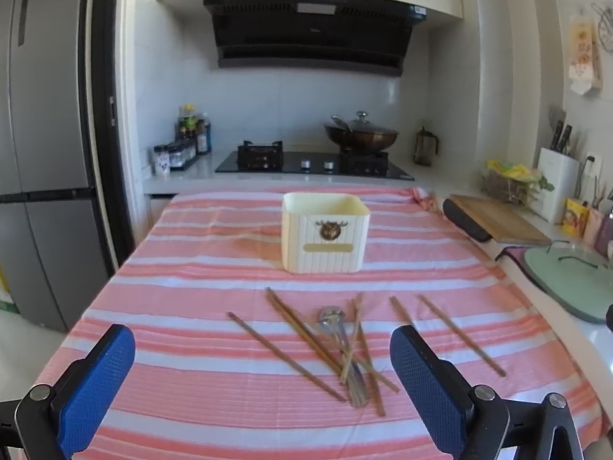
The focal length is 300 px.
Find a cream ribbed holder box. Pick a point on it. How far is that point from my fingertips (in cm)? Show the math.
Where the fingertips would meet: at (260, 320), depth ≈ 13.1 cm
Cream ribbed holder box: at (322, 227), depth ≈ 54.5 cm
Ahead = object depth − fingertip depth = 54.5 − 13.1 = 41.4 cm
Right of the fingertips ≈ 11.2 cm
Down from the fingertips ≈ -5.9 cm
Distance = √(ahead² + right² + down²) = √(41.4² + 11.2² + (-5.9)²) = 43.3 cm
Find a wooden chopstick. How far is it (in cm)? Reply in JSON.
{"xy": [303, 371], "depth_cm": 37.6}
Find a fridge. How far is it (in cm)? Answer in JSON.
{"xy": [31, 147], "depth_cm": 92.1}
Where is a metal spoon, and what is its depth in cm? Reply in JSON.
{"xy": [331, 318], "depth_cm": 47.0}
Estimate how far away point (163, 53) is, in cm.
106.9
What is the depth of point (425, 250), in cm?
66.6
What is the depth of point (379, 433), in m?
0.276
